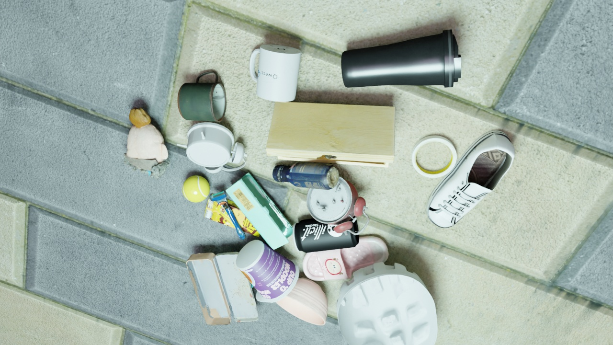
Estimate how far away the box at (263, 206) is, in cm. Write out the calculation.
Opposite edges: (237, 181), (287, 243)
Real span parallel to the image plane ≈ 18.8 cm
Apparent span = √((287 − 237)² + (243 − 181)²) = 80 px
Focal length ≈ 440 px
Depth = focal length × real span / apparent span = 440 × 18.8 / 80 = 103.4 cm
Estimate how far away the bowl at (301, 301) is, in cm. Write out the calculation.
Opposite edges: (285, 296), (325, 323)
Real span parallel to the image plane ≈ 12.5 cm
Apparent span = √((325 − 285)² + (323 − 296)²) = 48 px
Depth = focal length × real span / apparent span = 440 × 12.5 / 48 = 114.6 cm
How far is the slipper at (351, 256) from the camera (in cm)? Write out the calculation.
Opposite edges: (303, 272), (387, 247)
Real span parallel to the image plane ≈ 21.7 cm
Apparent span = √((387 − 303)² + (272 − 247)²) = 88 px
Depth = focal length × real span / apparent span = 440 × 21.7 / 88 = 108.5 cm
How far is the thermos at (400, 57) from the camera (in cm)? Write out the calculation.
Opposite edges: (343, 82), (461, 57)
Real span parallel to the image plane ≈ 23.4 cm
Apparent span = √((461 − 343)² + (82 − 57)²) = 121 px
Depth = focal length × real span / apparent span = 440 × 23.4 / 121 = 85.1 cm
